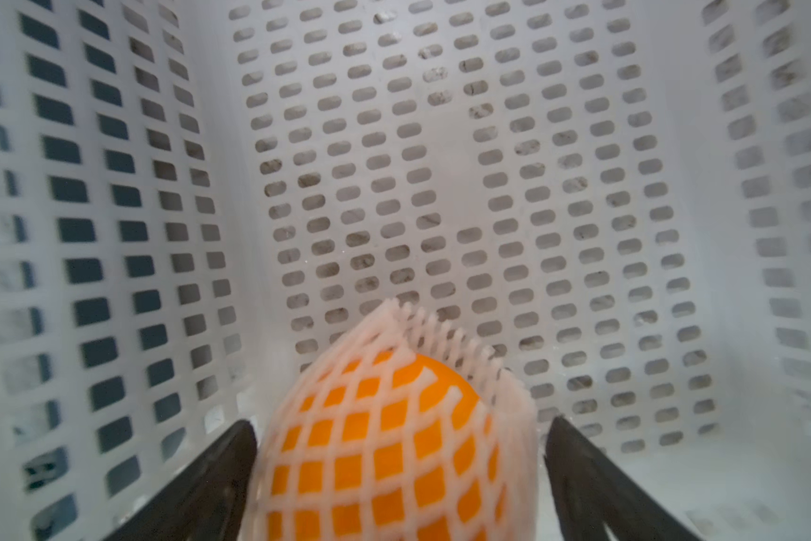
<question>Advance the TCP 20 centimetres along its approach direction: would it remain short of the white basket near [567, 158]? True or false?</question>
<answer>False</answer>
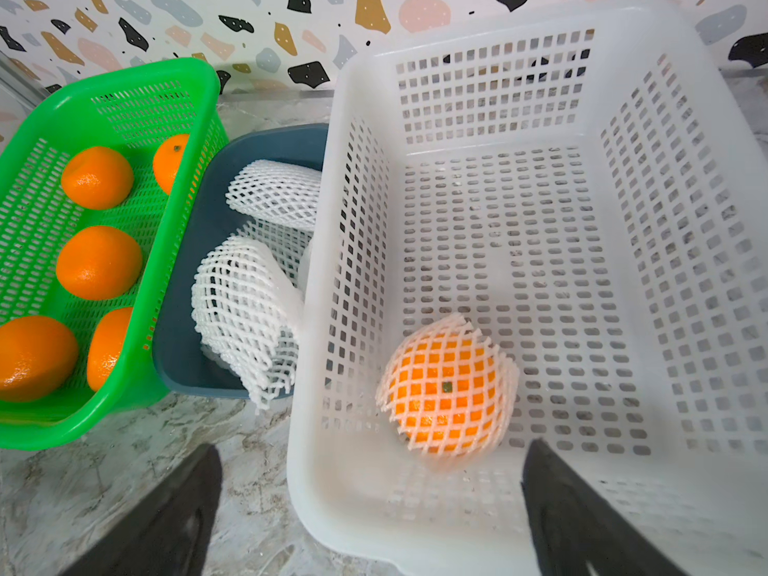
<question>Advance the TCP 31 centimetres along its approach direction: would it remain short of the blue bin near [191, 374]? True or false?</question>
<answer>False</answer>
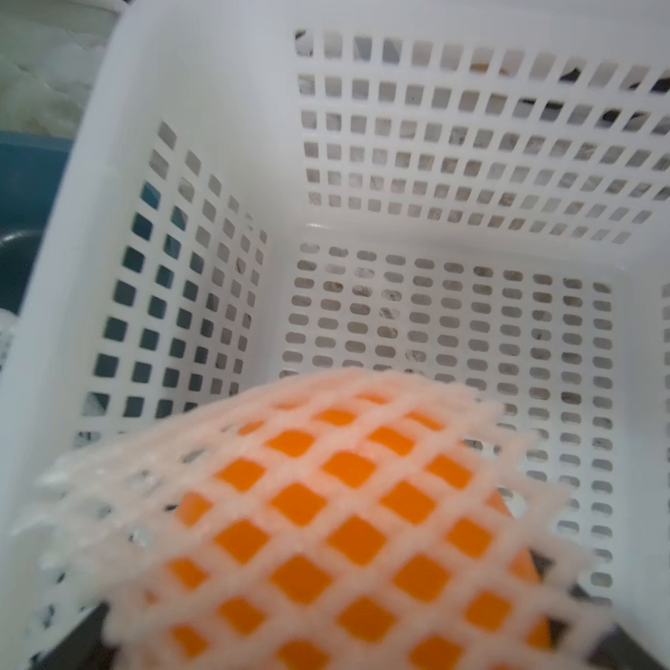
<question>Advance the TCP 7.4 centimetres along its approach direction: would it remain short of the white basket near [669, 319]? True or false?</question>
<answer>True</answer>
